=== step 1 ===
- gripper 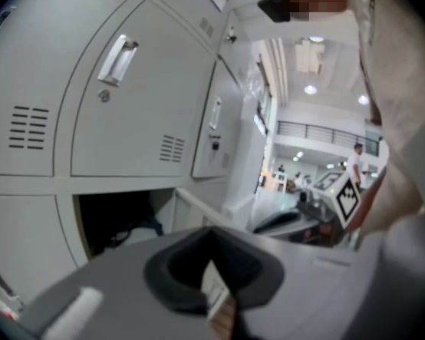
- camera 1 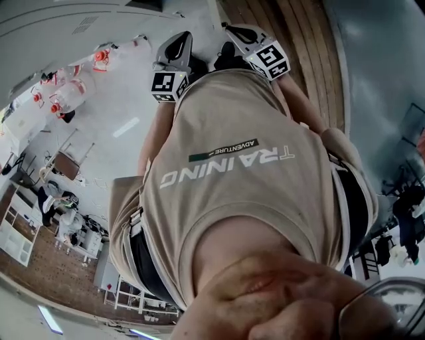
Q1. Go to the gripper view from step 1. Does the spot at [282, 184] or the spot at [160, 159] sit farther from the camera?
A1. I'd go with the spot at [282, 184].

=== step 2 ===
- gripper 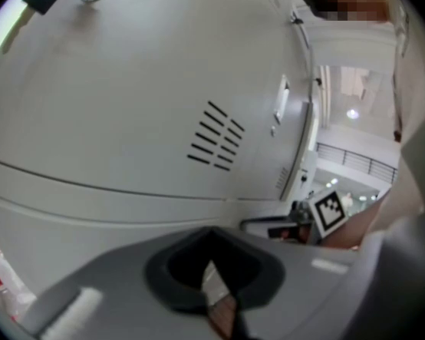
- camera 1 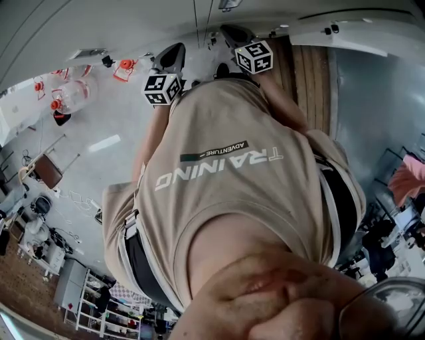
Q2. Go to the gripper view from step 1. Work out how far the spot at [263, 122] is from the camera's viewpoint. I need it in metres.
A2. The spot at [263, 122] sits about 3.96 meters away.

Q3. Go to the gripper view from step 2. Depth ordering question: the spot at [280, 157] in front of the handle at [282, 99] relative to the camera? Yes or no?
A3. no

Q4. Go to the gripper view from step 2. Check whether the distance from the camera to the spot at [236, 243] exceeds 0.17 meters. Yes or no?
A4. no

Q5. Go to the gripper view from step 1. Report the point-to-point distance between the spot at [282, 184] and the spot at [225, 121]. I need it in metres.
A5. Around 4.66 meters, point to point.

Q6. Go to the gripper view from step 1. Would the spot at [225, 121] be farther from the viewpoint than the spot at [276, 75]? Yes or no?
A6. no

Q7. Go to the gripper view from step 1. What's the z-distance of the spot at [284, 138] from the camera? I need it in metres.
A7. Estimated at 5.39 meters.

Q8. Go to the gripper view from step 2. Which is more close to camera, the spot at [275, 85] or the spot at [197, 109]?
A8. The spot at [197, 109], by the look of it.

